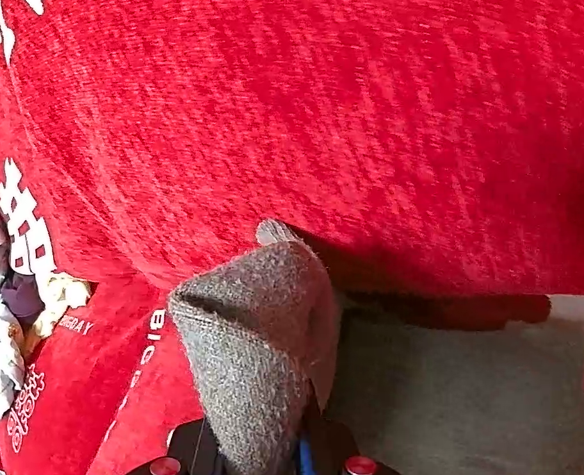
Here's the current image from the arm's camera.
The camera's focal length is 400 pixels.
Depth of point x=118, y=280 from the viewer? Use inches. 25.7 in
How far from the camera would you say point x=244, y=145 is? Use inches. 7.1 in
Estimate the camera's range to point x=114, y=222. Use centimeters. 33.8 cm
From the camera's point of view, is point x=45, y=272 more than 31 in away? no
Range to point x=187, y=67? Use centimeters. 16.7 cm
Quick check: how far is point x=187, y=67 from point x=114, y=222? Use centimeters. 21.6 cm
